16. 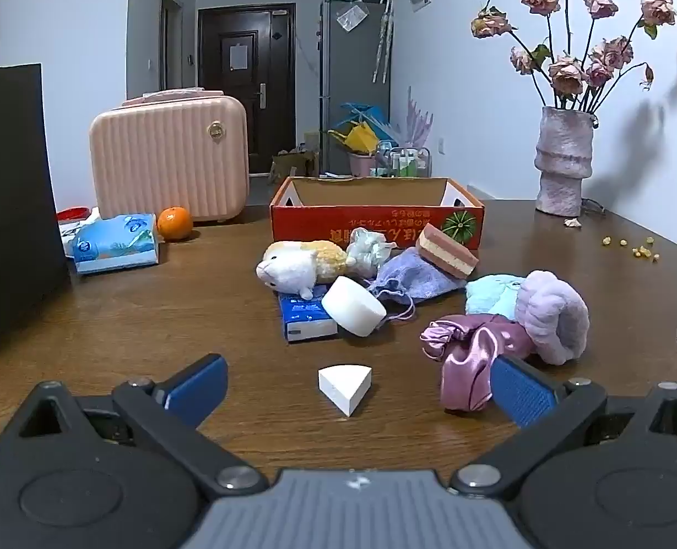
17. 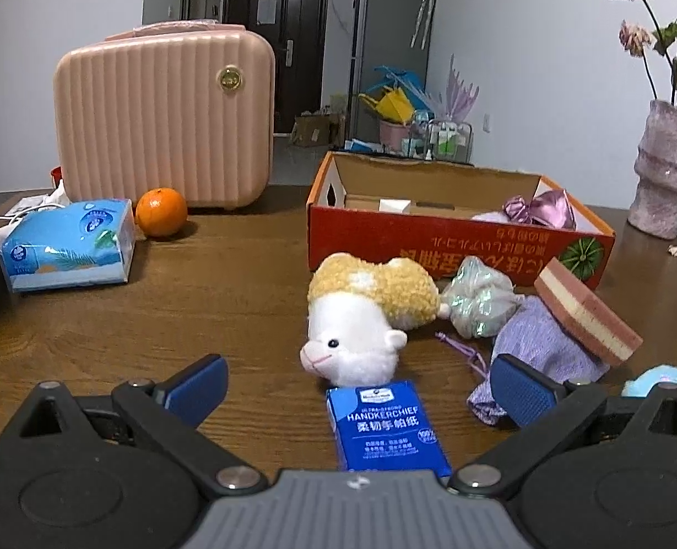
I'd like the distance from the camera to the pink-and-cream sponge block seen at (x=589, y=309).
About 9.9 inches.
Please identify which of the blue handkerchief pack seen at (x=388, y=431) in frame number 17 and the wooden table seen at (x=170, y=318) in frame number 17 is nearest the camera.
The blue handkerchief pack is closer.
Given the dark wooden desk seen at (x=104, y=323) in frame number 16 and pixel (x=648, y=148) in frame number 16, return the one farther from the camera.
The more distant is pixel (x=648, y=148) in frame number 16.
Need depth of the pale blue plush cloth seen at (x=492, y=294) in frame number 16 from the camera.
Depth: 16.7 inches.
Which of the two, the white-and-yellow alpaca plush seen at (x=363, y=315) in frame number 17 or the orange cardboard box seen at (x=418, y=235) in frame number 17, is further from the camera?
That would be the orange cardboard box.
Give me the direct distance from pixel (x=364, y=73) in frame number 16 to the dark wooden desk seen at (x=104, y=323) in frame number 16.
They're about 122.2 inches apart.
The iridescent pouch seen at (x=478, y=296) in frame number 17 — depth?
Maybe 11.9 inches.
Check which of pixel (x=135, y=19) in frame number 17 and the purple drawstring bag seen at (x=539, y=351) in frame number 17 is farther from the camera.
Pixel (x=135, y=19) in frame number 17 is further.
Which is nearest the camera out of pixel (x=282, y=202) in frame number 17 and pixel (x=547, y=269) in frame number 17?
I'd say pixel (x=547, y=269) in frame number 17.
